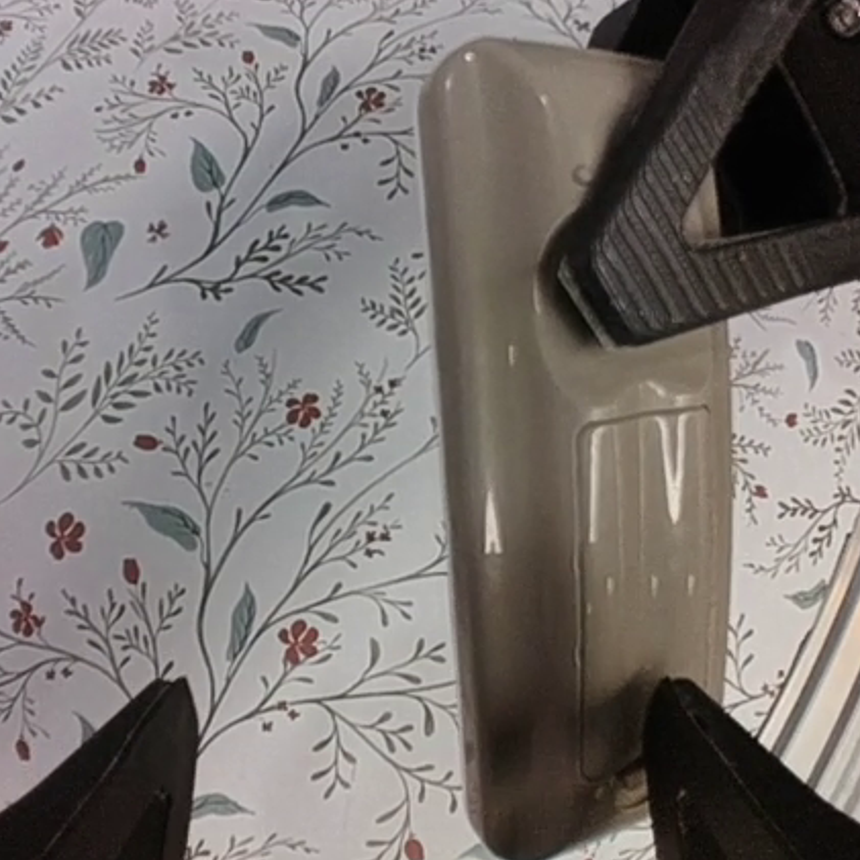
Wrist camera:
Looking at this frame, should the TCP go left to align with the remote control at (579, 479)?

No.

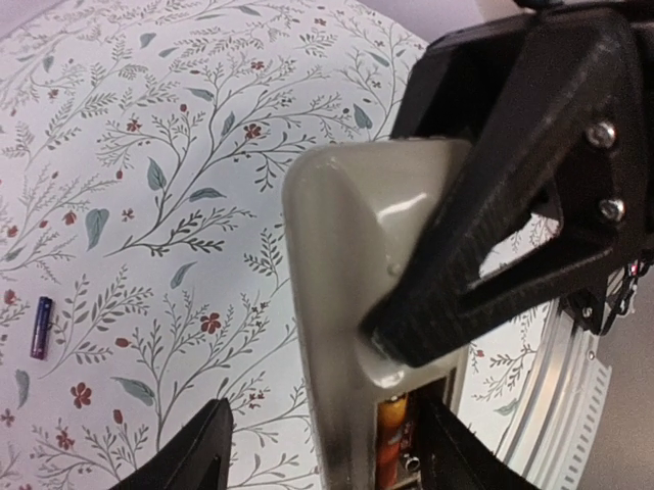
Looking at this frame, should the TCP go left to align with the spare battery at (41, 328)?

Yes.

